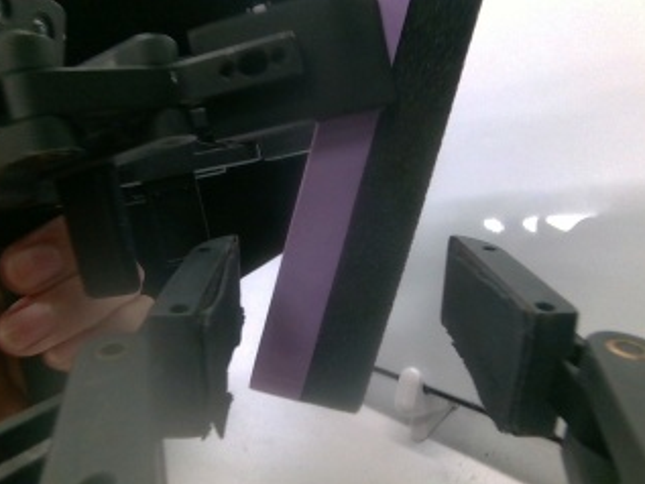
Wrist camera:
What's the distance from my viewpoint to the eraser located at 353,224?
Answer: About 3.2 inches.
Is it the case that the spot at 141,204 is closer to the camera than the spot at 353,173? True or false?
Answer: False.
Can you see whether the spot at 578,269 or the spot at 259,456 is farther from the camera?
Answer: That's the spot at 259,456.
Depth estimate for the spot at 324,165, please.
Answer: 3.1 inches, roughly.
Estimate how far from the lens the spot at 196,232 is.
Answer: About 6.4 inches.
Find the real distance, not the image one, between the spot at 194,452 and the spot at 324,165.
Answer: Approximately 9.7 inches.
